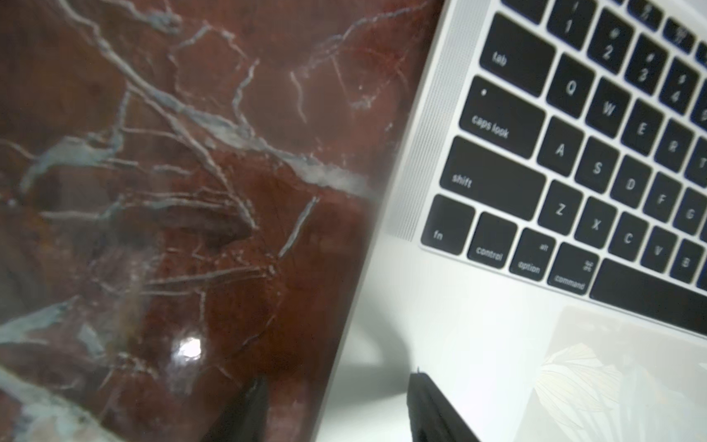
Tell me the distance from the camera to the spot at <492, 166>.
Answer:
Roughly 9.5 centimeters.
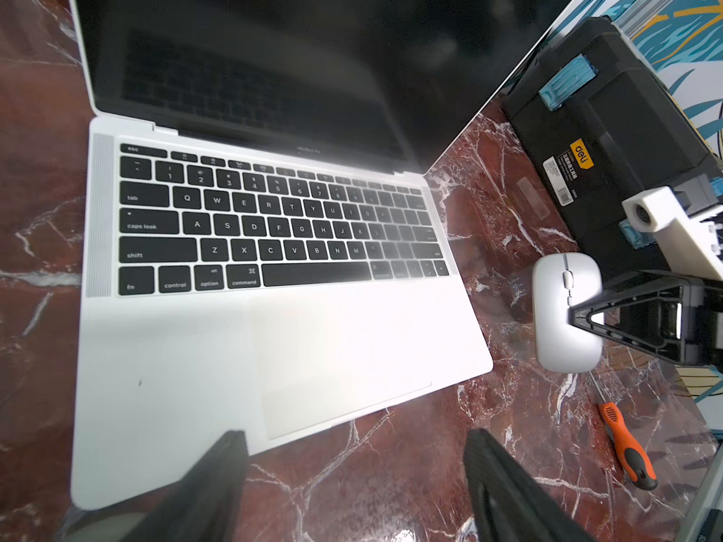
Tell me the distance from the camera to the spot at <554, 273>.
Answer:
Roughly 30.0 centimeters.
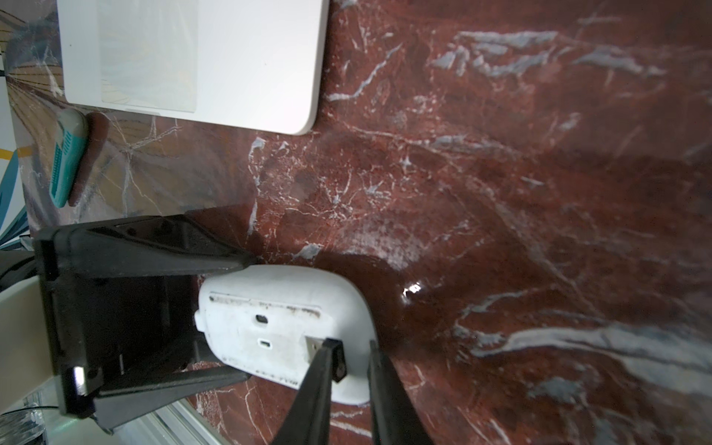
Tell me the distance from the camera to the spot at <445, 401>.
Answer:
Roughly 10.8 centimeters.
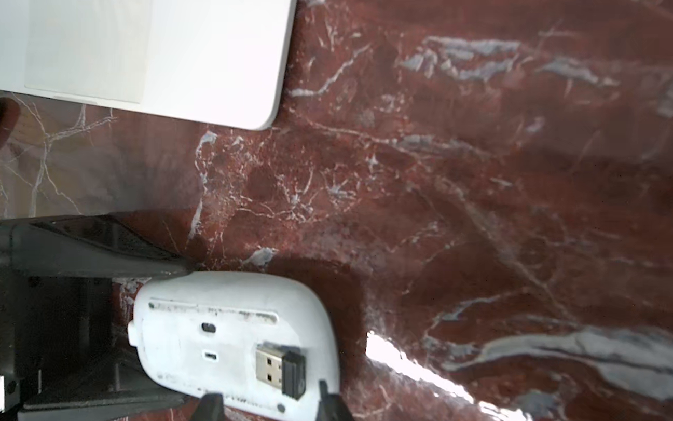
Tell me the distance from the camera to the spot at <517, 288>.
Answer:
Roughly 12.9 centimeters.
